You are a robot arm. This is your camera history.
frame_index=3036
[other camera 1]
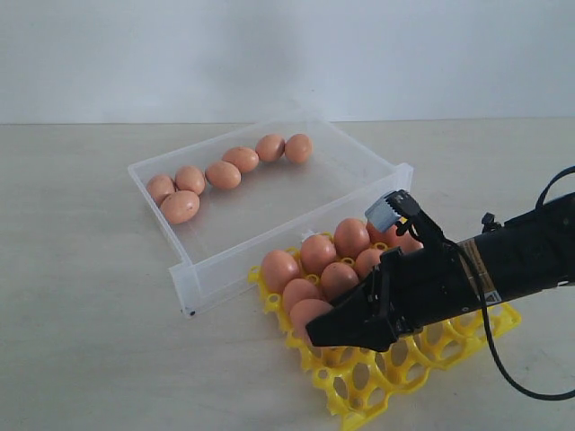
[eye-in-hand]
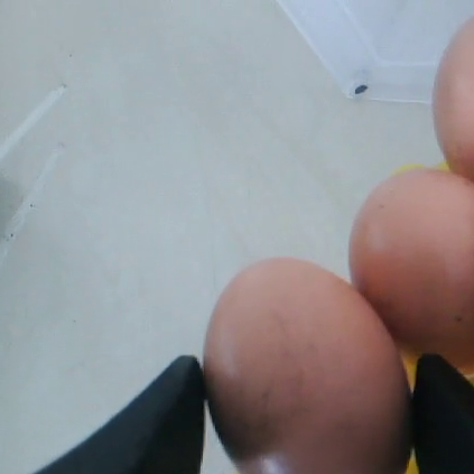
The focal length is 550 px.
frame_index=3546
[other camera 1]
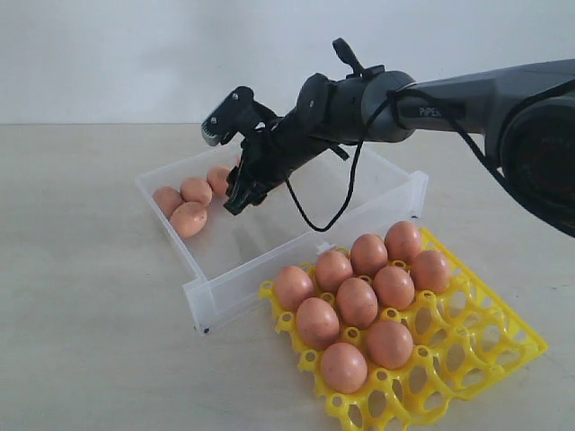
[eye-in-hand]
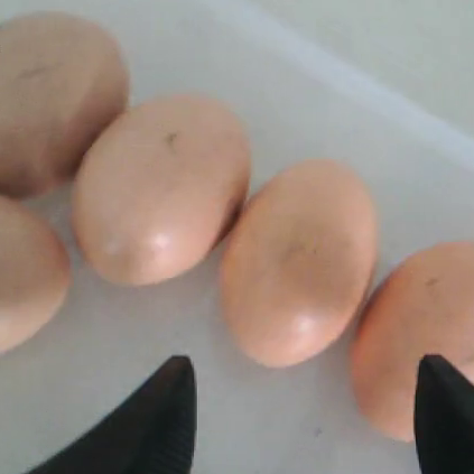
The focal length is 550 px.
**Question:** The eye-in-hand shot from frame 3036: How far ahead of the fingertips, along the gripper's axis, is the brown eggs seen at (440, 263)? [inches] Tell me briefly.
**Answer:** Roughly 0.4 inches.

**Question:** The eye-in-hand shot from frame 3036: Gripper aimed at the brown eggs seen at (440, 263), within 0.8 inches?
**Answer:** no

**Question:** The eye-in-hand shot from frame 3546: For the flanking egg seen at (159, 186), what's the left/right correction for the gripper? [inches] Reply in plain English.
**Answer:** 1.5 inches left to line up with the flanking egg seen at (159, 186).

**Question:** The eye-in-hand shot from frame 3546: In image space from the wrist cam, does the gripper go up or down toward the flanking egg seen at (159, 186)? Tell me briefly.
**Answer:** Up, as the camera sees it.

